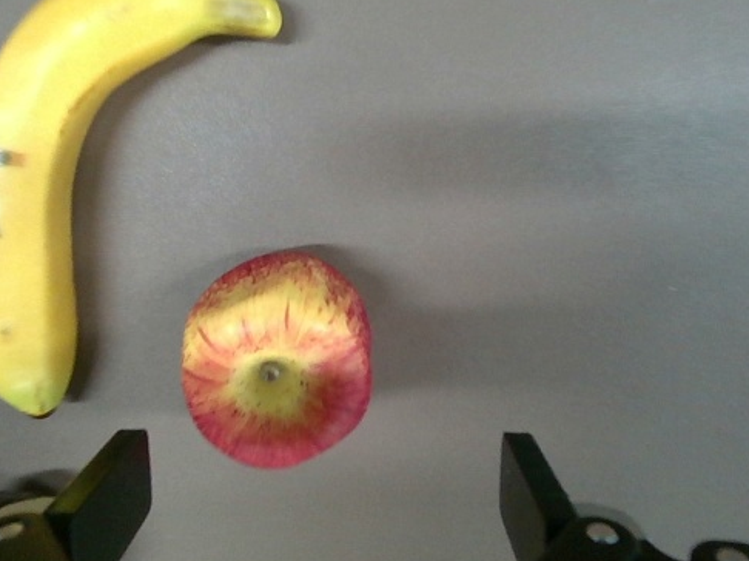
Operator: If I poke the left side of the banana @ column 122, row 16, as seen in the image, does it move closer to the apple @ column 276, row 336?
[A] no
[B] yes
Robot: [B] yes
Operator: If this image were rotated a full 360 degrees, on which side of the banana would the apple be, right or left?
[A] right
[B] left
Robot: [A] right
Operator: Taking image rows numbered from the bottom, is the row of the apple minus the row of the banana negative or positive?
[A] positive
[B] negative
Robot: [B] negative
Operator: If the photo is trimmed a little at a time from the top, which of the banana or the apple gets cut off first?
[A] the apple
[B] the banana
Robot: [B] the banana
